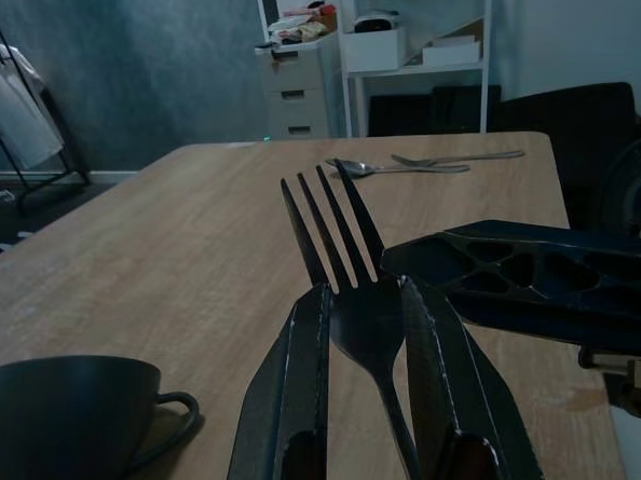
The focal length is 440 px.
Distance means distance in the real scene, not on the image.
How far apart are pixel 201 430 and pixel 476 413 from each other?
0.246m

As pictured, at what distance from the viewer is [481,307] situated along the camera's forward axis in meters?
0.103

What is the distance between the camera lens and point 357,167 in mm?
585

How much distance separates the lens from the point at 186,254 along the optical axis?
0.471 m

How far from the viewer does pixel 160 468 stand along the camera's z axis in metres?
0.254

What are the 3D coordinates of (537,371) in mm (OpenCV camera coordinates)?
(137, 83, 273)

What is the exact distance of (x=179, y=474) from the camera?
0.818ft

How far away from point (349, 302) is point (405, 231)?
329 mm

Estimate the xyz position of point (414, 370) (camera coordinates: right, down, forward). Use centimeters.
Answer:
(1.9, 2.6, 8.6)

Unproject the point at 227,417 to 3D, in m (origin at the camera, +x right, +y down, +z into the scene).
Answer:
(-0.059, 0.113, 0.278)

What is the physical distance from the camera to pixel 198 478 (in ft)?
0.805

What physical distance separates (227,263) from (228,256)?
15mm

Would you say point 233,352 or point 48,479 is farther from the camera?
point 233,352

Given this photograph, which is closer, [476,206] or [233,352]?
[233,352]

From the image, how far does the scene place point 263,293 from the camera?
0.389 metres

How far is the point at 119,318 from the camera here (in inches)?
15.29

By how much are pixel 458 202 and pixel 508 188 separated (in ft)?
0.203

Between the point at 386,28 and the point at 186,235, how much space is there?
4.212ft

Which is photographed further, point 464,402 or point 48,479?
point 48,479

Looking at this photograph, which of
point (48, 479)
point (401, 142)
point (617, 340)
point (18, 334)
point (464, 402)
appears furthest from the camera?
point (401, 142)

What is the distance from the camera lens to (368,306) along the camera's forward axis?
123 millimetres

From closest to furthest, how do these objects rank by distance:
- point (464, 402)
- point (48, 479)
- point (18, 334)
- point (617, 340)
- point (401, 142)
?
point (464, 402) → point (617, 340) → point (48, 479) → point (18, 334) → point (401, 142)

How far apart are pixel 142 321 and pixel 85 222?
0.947ft
